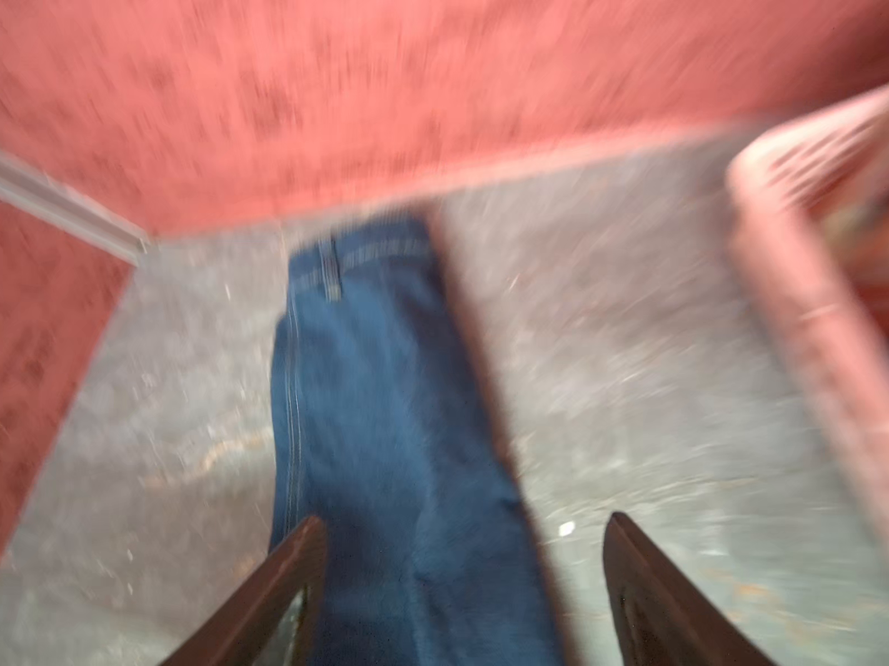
need to line up on the pink perforated basket at (808, 322), how much each way
Give it in centimeters. Number only. Use signs: + is right and down.
[15.8, -1.3]
How much more forward travel do the fingers need to be level with the pink perforated basket at (808, 322) (centimeters)? Number only.
8.6
